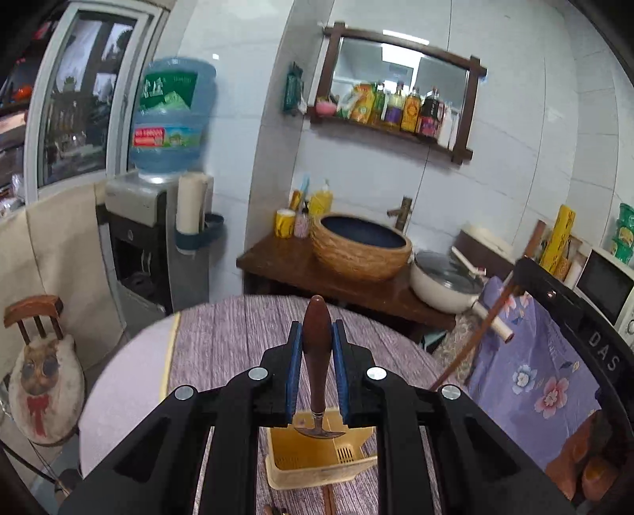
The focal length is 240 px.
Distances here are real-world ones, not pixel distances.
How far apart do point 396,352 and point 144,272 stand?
2.737ft

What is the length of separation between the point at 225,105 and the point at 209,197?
342 mm

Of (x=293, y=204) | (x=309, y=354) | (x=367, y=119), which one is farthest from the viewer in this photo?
(x=293, y=204)

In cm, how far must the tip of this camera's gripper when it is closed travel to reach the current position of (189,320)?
47.5

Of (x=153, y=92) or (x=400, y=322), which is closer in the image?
(x=153, y=92)

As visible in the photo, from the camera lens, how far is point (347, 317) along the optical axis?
64.1cm

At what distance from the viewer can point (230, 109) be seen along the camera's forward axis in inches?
26.16

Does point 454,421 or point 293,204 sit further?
point 293,204

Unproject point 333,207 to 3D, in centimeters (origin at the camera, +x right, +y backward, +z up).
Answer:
(7.2, -112.5, 27.6)

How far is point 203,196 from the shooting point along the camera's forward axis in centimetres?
61.4

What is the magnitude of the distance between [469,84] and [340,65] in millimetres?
601

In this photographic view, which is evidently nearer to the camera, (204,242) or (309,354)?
(309,354)

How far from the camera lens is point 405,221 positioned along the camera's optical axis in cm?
99.8

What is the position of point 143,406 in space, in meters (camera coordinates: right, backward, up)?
(-0.293, -0.278, -0.237)

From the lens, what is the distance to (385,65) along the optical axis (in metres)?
0.787

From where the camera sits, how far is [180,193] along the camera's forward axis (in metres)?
0.584

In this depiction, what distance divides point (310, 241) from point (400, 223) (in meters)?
0.400

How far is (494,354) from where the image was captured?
61.1cm

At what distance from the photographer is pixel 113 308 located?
0.757 meters

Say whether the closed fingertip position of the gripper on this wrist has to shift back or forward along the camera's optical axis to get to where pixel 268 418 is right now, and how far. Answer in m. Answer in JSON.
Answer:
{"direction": "back", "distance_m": 0.066}

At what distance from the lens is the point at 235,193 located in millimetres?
789

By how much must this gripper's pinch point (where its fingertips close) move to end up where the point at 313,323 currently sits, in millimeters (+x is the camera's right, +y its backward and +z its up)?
(-2, 14, 6)

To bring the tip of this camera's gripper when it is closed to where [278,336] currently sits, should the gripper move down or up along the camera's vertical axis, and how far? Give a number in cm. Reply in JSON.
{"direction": "down", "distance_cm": 12.4}

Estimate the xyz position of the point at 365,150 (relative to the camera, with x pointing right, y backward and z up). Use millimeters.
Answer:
(214, -989, 517)

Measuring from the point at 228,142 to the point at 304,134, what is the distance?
43.3 cm

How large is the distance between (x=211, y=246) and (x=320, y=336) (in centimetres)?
89.8

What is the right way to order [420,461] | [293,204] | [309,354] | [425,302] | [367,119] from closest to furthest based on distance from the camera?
[420,461]
[309,354]
[425,302]
[367,119]
[293,204]
